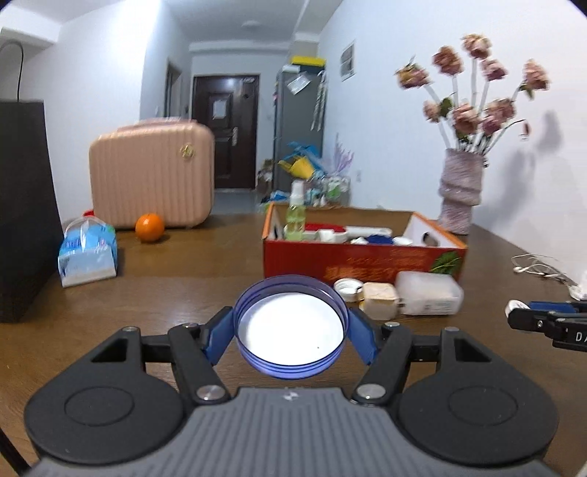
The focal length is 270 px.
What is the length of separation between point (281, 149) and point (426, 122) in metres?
2.098

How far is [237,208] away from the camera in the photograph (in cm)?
367.8

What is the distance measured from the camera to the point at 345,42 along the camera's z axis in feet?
6.603

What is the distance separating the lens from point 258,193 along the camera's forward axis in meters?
4.515

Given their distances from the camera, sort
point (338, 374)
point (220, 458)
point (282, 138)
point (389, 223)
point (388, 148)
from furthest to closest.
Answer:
1. point (282, 138)
2. point (388, 148)
3. point (389, 223)
4. point (338, 374)
5. point (220, 458)

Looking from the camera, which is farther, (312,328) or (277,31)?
(277,31)

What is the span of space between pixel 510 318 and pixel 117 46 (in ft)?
10.912

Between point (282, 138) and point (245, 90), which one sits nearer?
point (282, 138)

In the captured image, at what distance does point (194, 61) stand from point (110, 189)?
15.240ft

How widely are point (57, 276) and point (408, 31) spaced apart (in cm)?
175.9

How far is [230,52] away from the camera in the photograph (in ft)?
12.407

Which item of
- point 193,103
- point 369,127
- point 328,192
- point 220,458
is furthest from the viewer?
point 193,103

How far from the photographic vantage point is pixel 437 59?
0.454 metres

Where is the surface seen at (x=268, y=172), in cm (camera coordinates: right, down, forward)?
(-36.9, -111.4, 408.4)

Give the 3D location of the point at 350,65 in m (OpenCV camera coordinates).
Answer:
(0.492, -1.539, 1.945)

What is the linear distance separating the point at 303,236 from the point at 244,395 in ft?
1.595

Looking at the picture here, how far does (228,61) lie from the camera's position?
386.0cm

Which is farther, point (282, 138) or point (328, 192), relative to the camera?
point (282, 138)

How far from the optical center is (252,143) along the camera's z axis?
14.848ft

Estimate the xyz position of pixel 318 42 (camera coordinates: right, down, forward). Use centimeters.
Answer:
(34.9, -276.2, 298.1)

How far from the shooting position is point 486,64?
1.299ft

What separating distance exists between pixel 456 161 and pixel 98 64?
126.63 inches

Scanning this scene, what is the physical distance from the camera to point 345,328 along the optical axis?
0.138m
